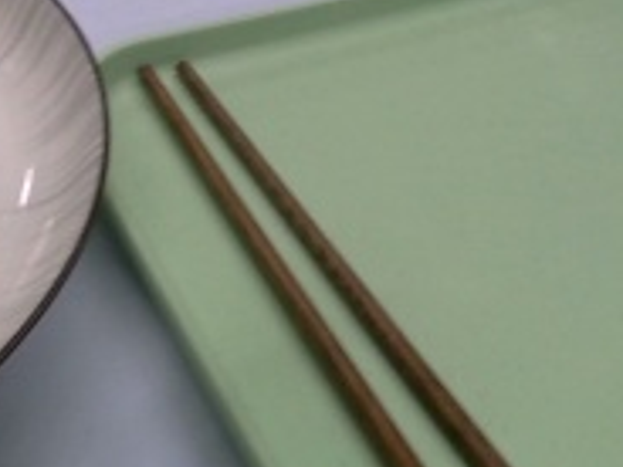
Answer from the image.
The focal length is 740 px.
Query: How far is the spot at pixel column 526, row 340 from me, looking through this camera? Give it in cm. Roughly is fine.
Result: The spot at pixel column 526, row 340 sits about 20 centimetres away.
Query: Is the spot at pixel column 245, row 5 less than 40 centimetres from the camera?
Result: Yes
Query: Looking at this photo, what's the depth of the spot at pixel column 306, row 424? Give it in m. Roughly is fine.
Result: Roughly 0.17 metres from the viewpoint.
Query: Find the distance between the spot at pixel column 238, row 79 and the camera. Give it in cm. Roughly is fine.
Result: Maybe 23 centimetres.
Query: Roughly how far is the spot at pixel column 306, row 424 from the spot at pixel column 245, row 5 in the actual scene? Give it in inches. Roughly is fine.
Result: 6 inches or so.
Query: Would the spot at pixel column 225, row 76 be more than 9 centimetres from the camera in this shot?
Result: Yes
